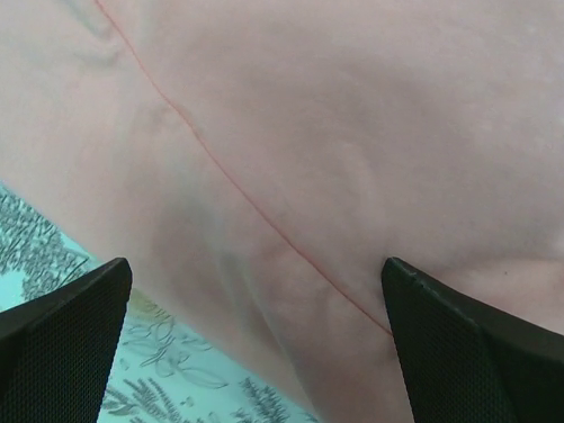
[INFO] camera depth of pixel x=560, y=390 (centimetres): 6.3
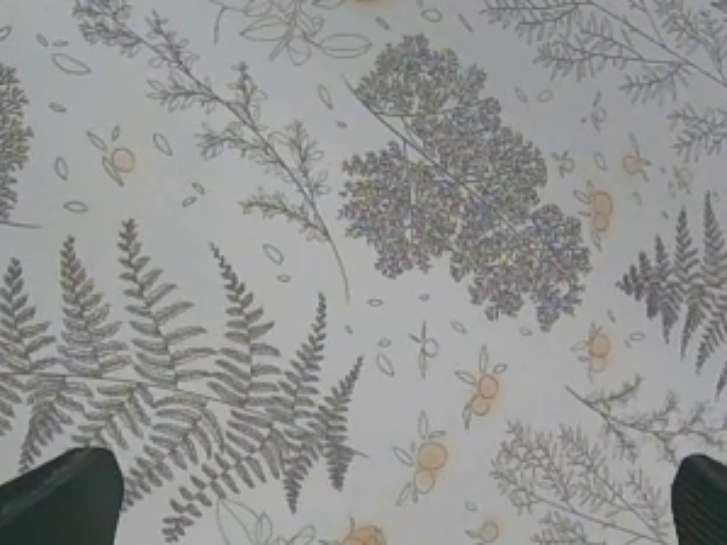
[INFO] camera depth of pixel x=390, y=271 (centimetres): 35.5
